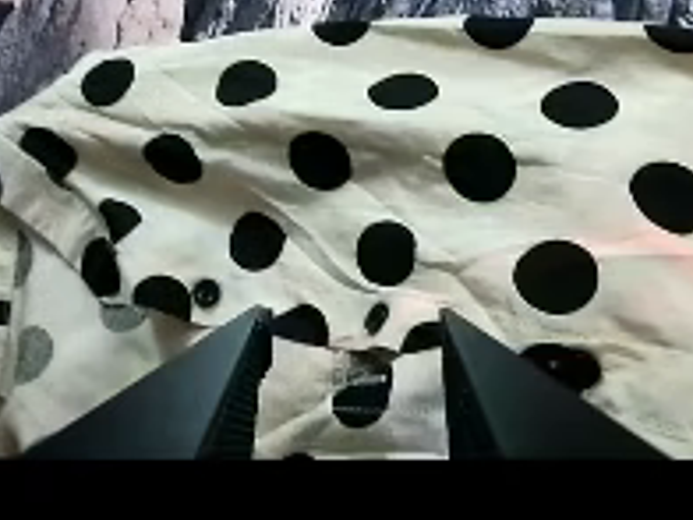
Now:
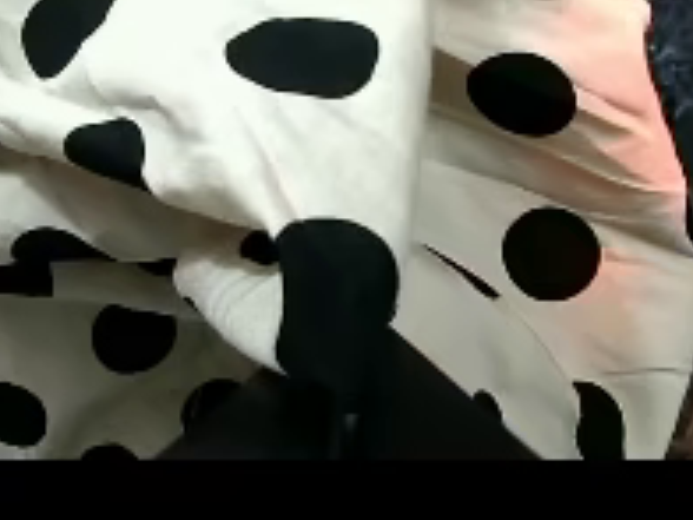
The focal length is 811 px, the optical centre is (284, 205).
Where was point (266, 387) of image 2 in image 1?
on the gripper
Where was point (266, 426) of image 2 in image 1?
on the gripper
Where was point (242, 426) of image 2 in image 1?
on the gripper
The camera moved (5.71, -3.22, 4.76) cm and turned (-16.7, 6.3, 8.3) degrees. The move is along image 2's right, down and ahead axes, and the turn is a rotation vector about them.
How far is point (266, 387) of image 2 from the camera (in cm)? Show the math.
In image 1: it moves with the camera, so can't triangulate
Depth ≈ 12.2 cm
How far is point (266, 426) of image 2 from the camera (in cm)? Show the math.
In image 1: it moves with the camera, so can't triangulate
Depth ≈ 11.0 cm
